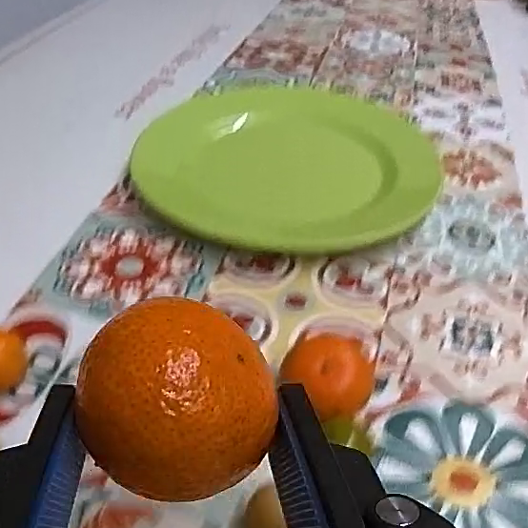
### How far is the larger orange near (175,387) from me, looking through this camera?
1) 64 mm
2) 98 mm
2

### Does the larger orange near (175,387) stretch wider than 20 mm?
1) Yes
2) No
1

